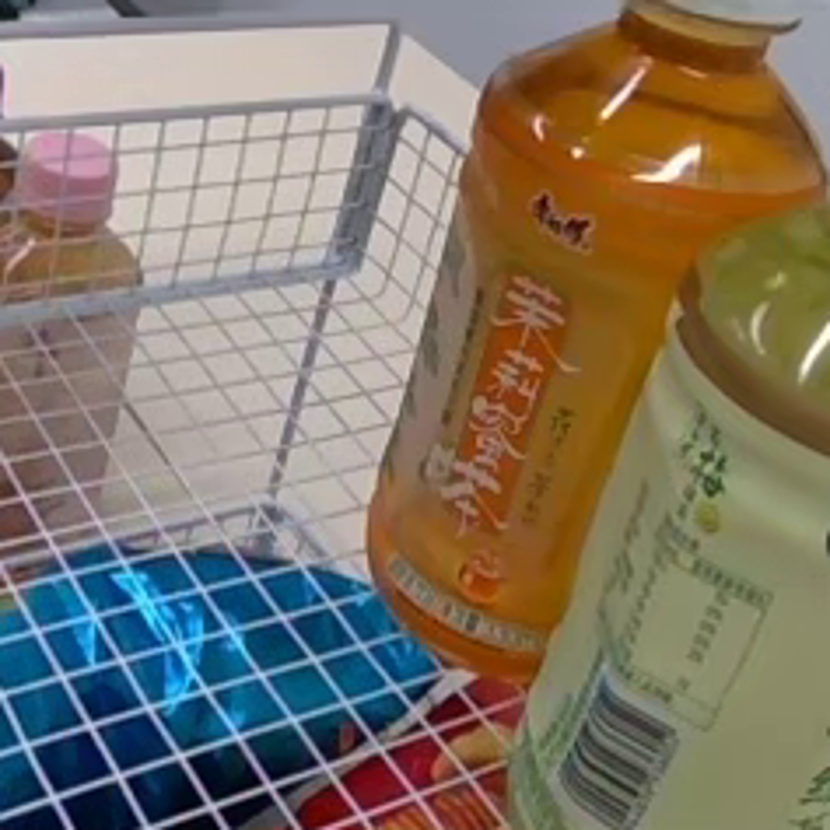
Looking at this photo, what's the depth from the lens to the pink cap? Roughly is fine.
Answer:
41 cm.
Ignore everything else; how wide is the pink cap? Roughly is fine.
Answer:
3 cm.
